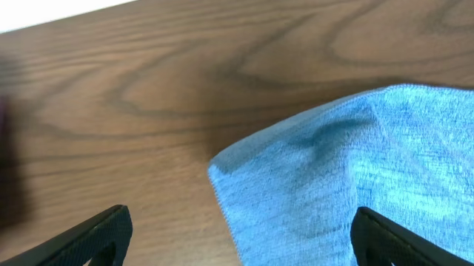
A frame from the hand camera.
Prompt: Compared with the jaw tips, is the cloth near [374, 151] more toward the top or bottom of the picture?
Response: top

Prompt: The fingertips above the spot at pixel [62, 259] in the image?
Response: yes

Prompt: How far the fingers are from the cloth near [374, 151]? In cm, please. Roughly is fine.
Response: 15 centimeters

